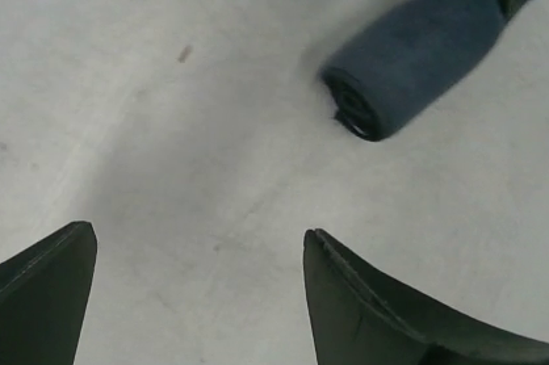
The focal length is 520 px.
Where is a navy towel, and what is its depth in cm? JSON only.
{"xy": [410, 55], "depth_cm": 27.5}
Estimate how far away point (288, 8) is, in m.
0.321
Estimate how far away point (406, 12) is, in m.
0.286
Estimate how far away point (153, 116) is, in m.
0.315
